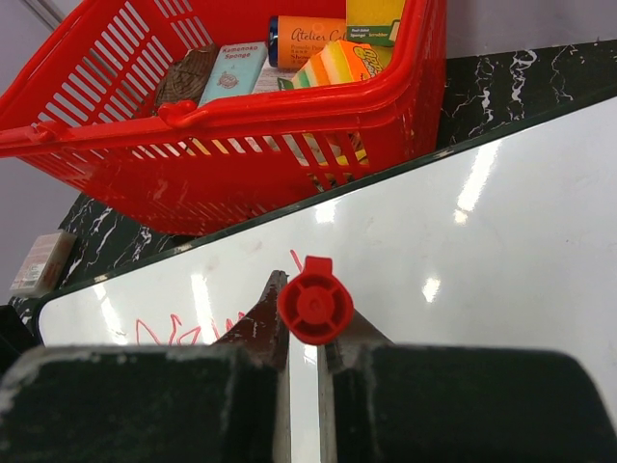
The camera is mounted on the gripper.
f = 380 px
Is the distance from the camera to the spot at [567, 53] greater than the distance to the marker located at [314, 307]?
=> yes
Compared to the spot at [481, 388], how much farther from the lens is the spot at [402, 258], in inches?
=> 6.4
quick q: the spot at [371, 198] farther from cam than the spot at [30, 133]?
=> no
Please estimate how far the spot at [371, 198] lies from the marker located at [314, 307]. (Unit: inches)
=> 5.4
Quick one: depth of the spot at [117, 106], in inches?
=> 19.6
